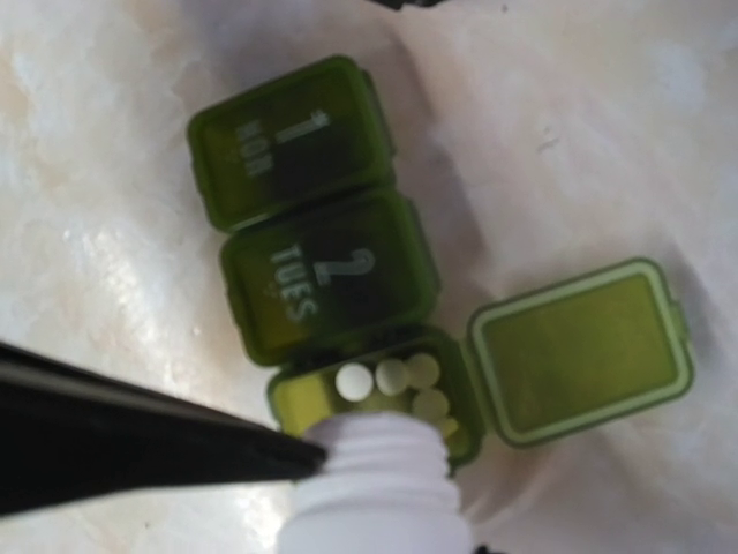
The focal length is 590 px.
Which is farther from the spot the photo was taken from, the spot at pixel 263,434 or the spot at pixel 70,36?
The spot at pixel 70,36.
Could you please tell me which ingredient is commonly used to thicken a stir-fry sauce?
Cornstarch
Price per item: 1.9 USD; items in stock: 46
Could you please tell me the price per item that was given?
The price per item is 1.9 USD.
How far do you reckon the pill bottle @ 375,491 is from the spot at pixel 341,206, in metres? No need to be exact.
0.06 meters.
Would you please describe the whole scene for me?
A green pill organizer with labelled compartments lies on a pale, marbled surface. One compartment is open and has round, whitish tablets inside. A white bottle with a threaded neck is over the open compartment, next to a black gripper finger.
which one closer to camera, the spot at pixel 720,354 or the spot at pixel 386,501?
The spot at pixel 386,501.
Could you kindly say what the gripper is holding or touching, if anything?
The gripper appears to be holding a white plastic bottle with a threaded neck.
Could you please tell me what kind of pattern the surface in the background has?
A mottled, marble-like pattern
